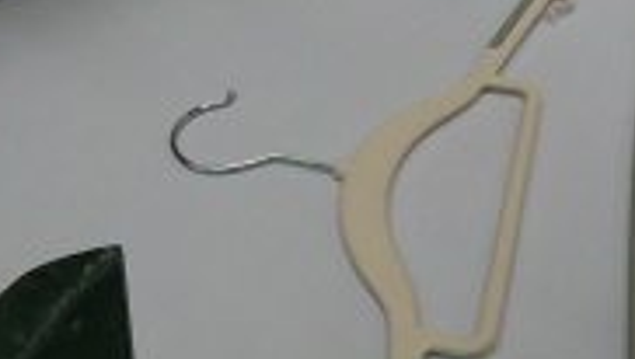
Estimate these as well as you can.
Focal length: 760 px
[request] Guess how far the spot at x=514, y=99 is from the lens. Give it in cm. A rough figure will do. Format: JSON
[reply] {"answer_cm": 34}
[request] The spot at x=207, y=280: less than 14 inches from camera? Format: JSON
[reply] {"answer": true}
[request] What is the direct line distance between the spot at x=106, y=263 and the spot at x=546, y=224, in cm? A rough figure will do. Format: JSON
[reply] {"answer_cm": 22}
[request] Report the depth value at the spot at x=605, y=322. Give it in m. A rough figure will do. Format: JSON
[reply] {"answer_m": 0.25}
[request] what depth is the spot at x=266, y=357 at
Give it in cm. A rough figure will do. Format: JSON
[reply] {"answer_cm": 25}
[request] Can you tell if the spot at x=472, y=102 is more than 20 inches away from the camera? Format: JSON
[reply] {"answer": false}
